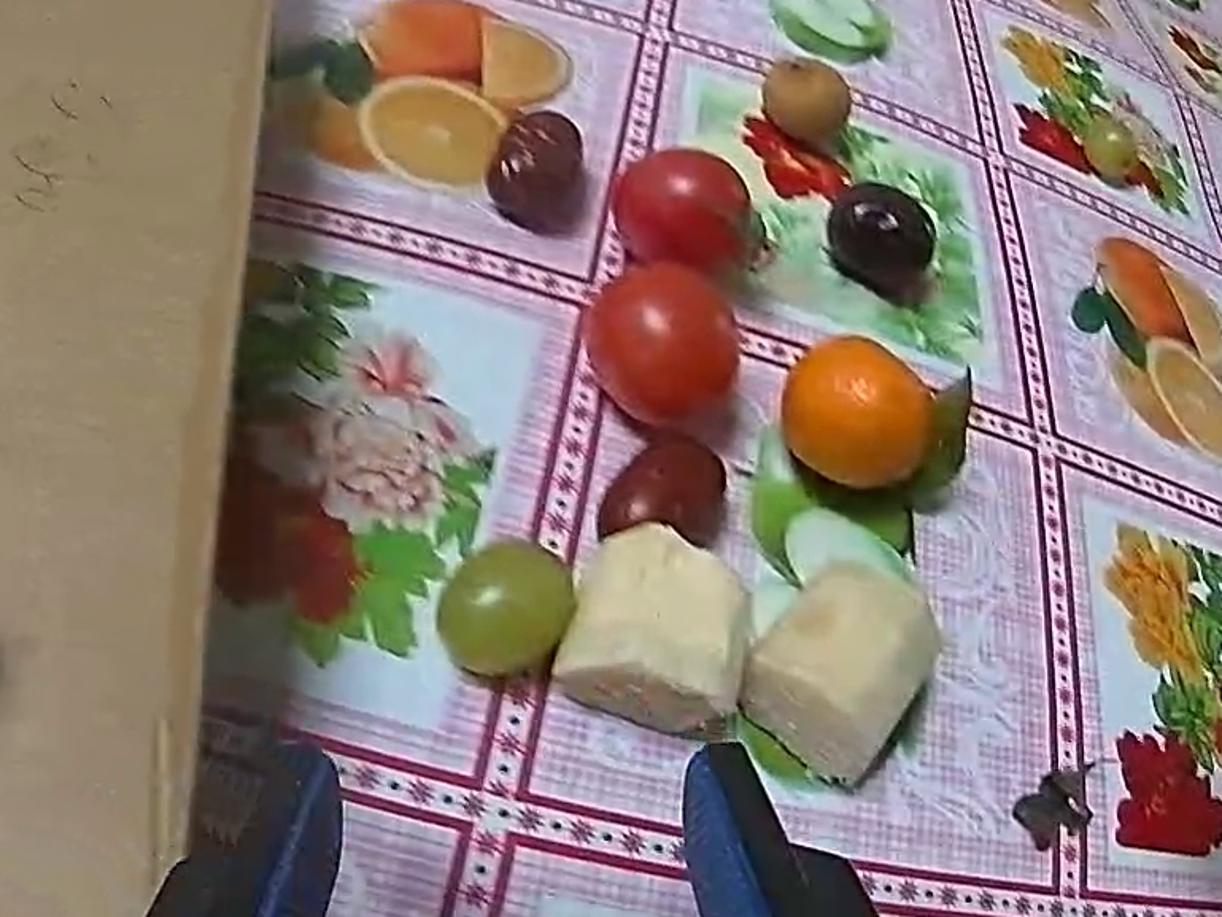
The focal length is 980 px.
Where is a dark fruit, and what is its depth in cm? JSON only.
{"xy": [879, 237], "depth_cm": 23.1}
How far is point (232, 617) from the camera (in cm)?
17.3
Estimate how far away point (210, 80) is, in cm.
23.3
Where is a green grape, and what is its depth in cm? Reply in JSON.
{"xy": [499, 617], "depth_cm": 16.6}
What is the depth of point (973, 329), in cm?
24.5
